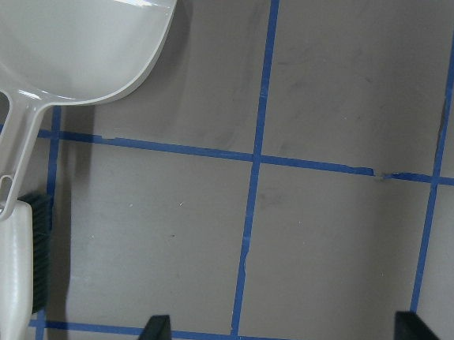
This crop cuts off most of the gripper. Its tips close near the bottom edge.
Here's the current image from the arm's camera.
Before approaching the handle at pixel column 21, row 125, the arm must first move 24.9 cm to the left and 10.3 cm up.
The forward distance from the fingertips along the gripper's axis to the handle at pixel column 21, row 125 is 22.0 cm.
